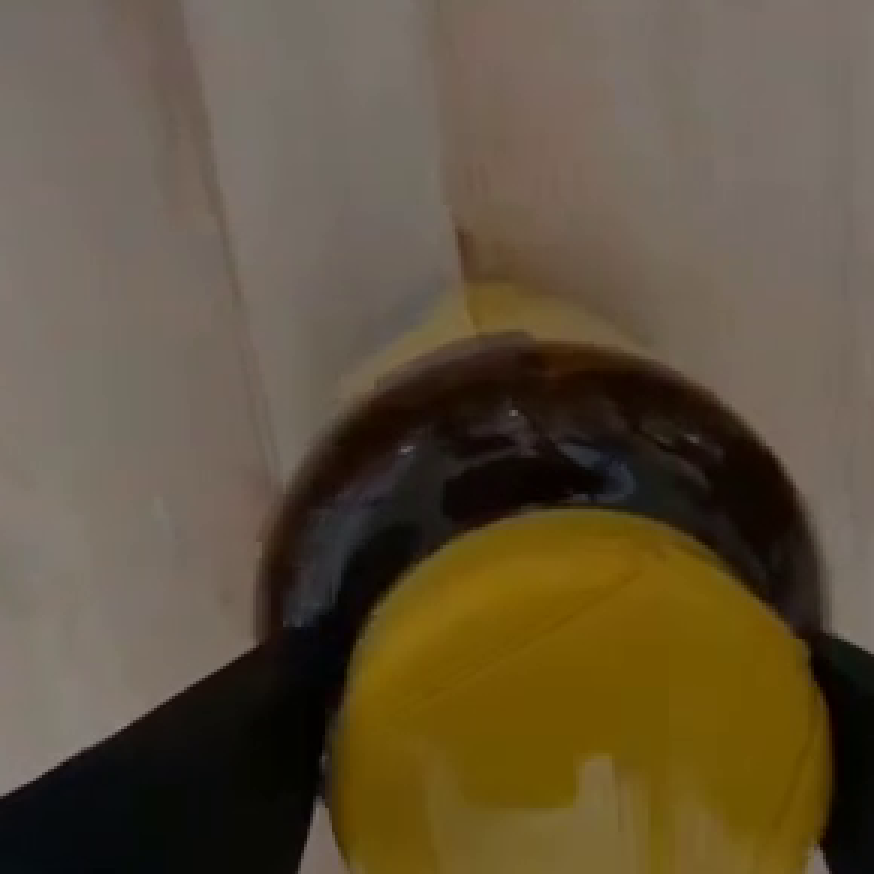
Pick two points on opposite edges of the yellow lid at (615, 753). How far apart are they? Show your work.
True size ≈ 4.5 cm
Edges: (333, 753), (827, 753)
Size in pixels = 827 - 333 = 494 px
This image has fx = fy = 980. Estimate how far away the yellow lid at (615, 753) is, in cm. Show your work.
Distance = focal length × true size / size in pixels = 980 × 4.5 / 494 = 8.9 cm
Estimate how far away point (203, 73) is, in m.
0.19
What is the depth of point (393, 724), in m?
0.09
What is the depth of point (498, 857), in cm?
8.6
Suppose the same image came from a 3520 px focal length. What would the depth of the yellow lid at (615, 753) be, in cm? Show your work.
Distance = focal length × true size / size in pixels = 3520 × 4.5 / 494 = 32.1 cm
